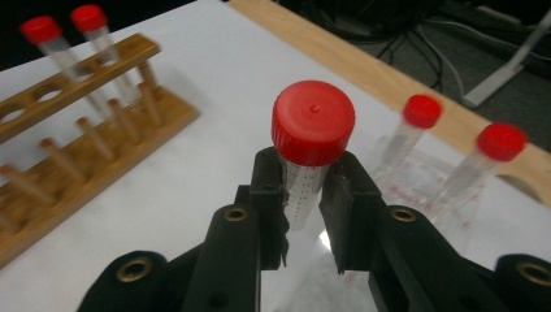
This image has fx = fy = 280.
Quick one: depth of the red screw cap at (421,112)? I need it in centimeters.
16.4
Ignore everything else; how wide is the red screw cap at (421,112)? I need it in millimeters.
19
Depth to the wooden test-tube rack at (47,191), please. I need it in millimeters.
243
